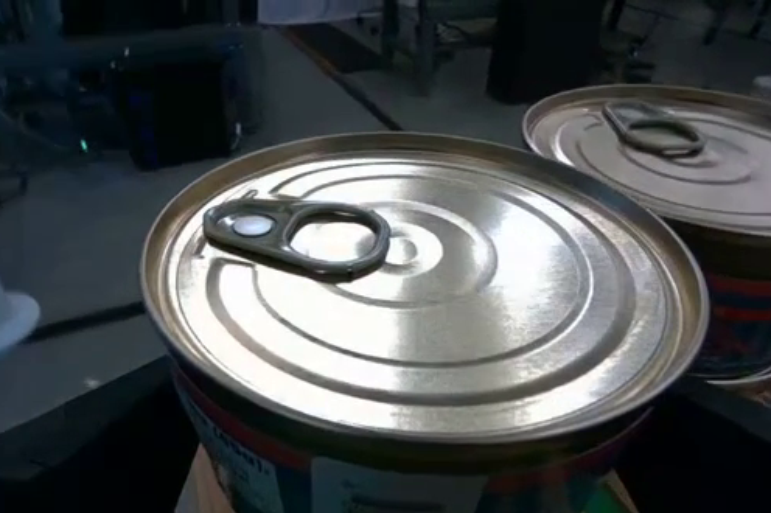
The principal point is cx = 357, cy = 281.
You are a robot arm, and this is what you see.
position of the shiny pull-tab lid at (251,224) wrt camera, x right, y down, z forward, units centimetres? (-1.9, -1.0, 9.3)
